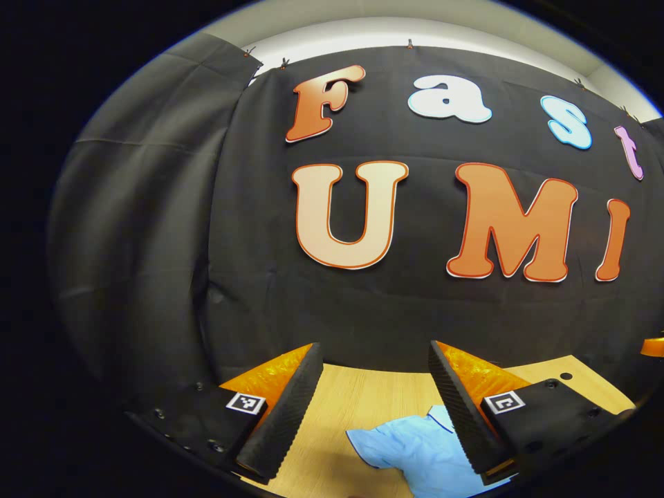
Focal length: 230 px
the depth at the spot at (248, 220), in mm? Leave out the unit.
683
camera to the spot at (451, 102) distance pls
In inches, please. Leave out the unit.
16.2
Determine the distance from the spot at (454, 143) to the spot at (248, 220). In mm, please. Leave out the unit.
651
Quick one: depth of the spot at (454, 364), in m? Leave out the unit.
0.097
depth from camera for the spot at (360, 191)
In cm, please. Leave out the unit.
56.0
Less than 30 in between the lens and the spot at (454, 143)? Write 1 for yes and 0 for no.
1
